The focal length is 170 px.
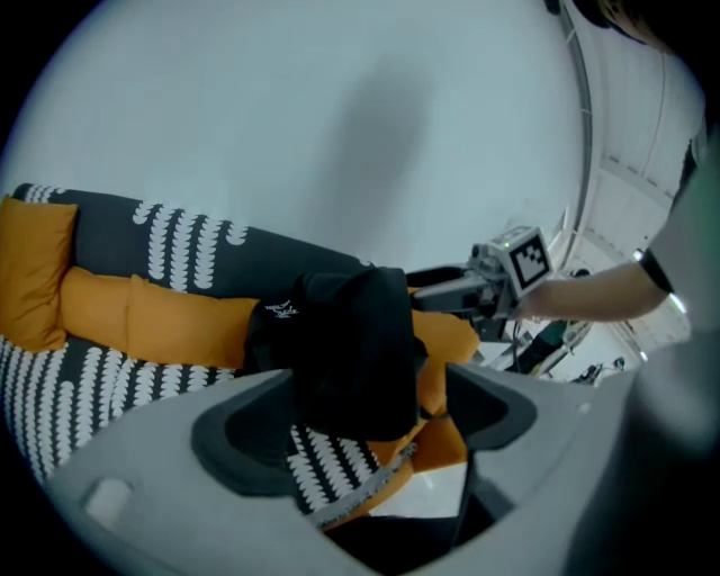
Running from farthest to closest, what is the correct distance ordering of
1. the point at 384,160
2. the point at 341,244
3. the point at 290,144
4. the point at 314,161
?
1. the point at 341,244
2. the point at 384,160
3. the point at 314,161
4. the point at 290,144

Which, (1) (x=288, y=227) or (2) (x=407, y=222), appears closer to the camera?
(1) (x=288, y=227)

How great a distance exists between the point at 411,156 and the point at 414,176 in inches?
2.71

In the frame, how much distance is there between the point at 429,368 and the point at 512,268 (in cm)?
36.2

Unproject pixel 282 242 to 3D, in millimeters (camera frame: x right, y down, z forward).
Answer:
(-258, -141, 491)

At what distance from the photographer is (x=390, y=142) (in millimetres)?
425

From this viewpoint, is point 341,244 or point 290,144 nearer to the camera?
point 290,144

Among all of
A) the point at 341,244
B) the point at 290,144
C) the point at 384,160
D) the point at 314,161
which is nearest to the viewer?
the point at 290,144

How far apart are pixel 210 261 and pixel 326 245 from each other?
1.218ft

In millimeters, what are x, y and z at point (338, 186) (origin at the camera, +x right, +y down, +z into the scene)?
(-83, -309, 469)

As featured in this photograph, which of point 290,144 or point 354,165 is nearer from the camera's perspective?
point 290,144

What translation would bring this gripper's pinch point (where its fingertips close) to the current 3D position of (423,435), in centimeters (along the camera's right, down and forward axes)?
(16.6, 39.2, 28.8)

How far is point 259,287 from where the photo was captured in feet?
1.545

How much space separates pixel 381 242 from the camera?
26.26 inches

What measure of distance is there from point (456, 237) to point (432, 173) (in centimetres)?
38.7

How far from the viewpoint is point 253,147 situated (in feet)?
1.030

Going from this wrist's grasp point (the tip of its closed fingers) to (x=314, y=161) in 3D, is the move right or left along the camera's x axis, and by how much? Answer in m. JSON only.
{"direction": "left", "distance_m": 0.149}

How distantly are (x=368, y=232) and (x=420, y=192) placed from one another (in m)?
0.250

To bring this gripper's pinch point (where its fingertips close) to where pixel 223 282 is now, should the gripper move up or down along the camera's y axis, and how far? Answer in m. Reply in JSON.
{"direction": "up", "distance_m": 0.067}

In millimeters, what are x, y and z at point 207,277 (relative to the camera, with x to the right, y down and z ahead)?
(-450, -29, 382)

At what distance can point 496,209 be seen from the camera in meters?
0.780

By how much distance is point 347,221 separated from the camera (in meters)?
0.555

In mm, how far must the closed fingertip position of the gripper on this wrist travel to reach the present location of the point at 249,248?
502

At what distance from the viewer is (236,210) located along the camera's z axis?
39.6 centimetres

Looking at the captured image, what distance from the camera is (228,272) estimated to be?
0.413 metres

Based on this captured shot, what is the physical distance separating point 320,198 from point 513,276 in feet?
1.678

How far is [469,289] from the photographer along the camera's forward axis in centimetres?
16.9
